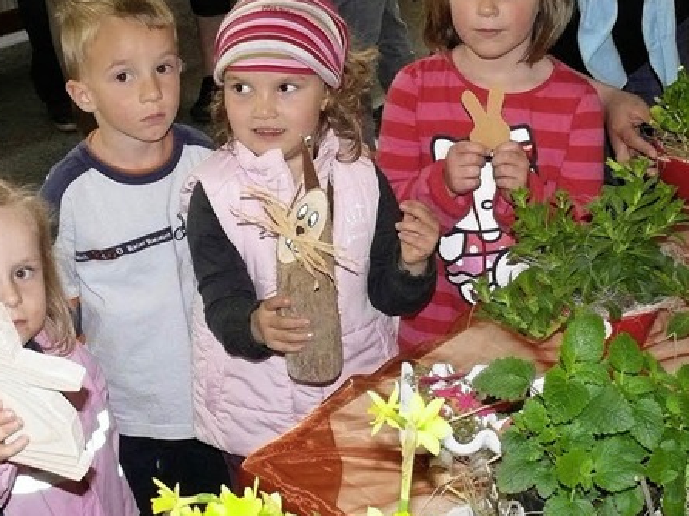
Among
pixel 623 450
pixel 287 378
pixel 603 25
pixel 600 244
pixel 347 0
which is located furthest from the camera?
pixel 347 0

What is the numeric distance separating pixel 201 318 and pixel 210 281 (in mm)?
145

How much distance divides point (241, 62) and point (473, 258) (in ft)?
1.75

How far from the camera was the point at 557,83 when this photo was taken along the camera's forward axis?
2221mm

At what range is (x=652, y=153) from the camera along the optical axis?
2243 mm

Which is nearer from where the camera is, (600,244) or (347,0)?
(600,244)

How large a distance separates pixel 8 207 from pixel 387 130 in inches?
30.3

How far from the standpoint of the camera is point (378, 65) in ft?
15.0

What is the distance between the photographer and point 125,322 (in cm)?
224

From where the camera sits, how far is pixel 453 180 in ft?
6.89

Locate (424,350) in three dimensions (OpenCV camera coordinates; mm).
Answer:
(112, 130, 1821)

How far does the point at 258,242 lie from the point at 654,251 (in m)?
0.62

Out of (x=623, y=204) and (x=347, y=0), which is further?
(x=347, y=0)

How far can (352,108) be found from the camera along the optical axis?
2.12 meters

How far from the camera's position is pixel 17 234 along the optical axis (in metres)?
1.77

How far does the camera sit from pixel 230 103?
80.1 inches

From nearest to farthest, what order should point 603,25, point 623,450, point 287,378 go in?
point 623,450
point 287,378
point 603,25

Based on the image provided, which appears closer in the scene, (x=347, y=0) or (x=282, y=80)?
(x=282, y=80)

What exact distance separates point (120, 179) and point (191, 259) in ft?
0.70

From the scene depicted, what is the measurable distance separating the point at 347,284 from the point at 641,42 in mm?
865

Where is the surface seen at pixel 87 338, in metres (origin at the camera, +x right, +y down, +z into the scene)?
(-0.45, 0.14, 2.30)

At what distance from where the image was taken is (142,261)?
2.23 meters

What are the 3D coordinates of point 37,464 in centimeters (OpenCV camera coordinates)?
(-32, 22, 137)
